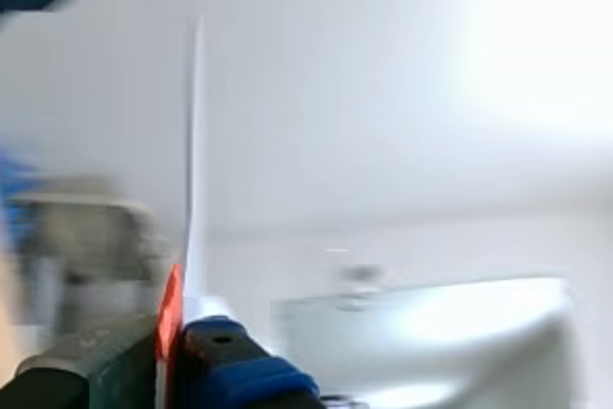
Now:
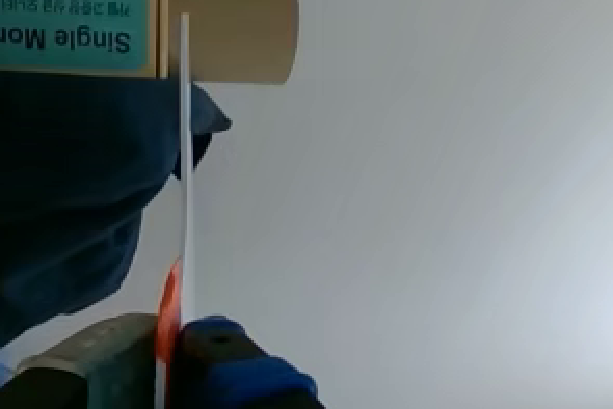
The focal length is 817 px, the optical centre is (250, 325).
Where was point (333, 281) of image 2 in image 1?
[331, 15]
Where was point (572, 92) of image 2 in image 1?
out of view
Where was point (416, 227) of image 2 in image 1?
out of view
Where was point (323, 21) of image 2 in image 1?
out of view
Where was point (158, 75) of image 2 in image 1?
out of view
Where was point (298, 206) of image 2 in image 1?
out of view
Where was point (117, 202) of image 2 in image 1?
out of view
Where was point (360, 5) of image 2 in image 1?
out of view
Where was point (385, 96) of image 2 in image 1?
out of view
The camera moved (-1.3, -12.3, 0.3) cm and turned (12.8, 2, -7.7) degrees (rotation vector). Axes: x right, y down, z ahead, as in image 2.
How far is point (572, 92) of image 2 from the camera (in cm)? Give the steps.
In image 1: out of view, so can't triangulate
Estimated depth ≈ 114.0 cm
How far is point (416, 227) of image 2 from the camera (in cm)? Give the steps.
In image 1: out of view, so can't triangulate
Estimated depth ≈ 144.2 cm
